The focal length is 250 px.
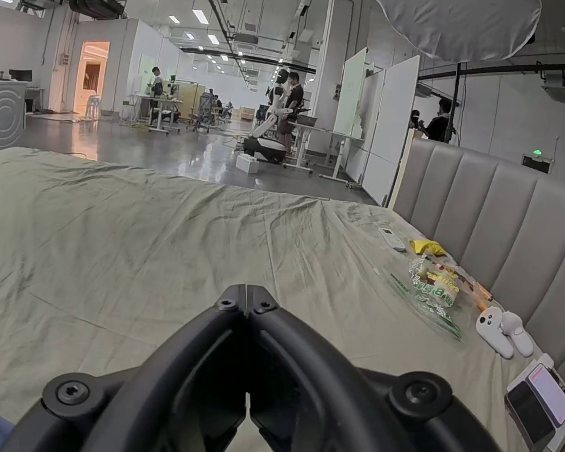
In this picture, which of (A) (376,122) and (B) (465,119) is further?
(B) (465,119)

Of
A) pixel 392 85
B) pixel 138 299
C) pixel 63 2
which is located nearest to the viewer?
pixel 138 299

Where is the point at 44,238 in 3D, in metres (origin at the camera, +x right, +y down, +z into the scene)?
(-0.477, 0.053, 0.364)

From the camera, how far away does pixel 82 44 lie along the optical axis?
13.961ft

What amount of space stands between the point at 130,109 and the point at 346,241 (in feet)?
22.986

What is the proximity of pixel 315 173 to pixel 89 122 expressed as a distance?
526.7cm

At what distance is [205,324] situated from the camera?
82 mm

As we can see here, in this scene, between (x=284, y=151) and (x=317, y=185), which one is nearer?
(x=317, y=185)

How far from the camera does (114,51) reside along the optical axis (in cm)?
469.0

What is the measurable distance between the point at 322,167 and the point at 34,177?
15.165 feet

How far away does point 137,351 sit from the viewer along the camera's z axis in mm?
273

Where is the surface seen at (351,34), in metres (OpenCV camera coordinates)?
(1.866, -4.488, 4.793)

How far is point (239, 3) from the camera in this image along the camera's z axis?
5433 mm

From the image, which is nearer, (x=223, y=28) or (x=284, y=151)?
(x=284, y=151)

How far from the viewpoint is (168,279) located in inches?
16.43

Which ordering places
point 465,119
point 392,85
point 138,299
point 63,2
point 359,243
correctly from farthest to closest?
point 465,119
point 63,2
point 392,85
point 359,243
point 138,299

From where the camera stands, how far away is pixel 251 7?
5.555 m

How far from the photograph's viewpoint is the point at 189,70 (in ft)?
19.759

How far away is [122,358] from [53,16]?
8.667m

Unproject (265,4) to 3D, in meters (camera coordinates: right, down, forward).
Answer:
(-0.275, -6.373, 5.428)

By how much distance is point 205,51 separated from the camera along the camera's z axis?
586.5 centimetres

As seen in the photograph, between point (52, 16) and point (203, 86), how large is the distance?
5.230m

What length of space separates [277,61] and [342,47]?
2.192m
